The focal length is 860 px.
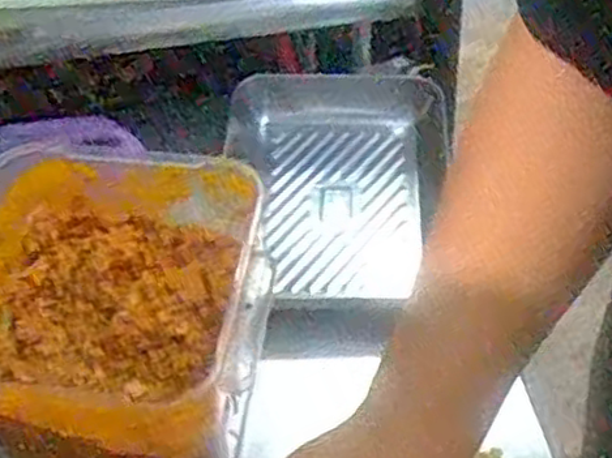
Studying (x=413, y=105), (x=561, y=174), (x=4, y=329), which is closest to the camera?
(x=561, y=174)

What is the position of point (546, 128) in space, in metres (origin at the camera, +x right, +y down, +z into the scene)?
(0.113, -0.048, 0.399)

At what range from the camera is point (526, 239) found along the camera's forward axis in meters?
0.405

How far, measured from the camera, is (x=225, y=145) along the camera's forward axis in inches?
30.97

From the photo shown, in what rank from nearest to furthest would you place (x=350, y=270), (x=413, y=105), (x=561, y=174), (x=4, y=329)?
(x=561, y=174) → (x=4, y=329) → (x=350, y=270) → (x=413, y=105)

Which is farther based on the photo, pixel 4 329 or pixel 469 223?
pixel 4 329

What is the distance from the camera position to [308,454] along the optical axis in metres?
0.435

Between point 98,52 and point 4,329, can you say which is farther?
point 98,52

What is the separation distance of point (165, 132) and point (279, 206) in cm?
13.2

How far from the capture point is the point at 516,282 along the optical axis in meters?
0.408

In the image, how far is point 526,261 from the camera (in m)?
0.406

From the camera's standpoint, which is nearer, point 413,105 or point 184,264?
point 184,264

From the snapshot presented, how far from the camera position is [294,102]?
0.784 metres

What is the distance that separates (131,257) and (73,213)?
48 millimetres

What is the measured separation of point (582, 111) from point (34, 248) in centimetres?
35.0

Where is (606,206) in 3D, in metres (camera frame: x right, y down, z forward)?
(0.142, -0.010, 0.398)

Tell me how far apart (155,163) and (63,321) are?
0.113m

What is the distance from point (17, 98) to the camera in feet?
2.457

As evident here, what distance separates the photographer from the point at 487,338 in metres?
0.413

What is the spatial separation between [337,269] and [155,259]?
0.593 feet

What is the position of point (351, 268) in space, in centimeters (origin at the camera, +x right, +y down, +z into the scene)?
(3.7, 3.2, 70.2)

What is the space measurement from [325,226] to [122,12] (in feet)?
0.790

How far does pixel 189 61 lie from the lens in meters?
0.745
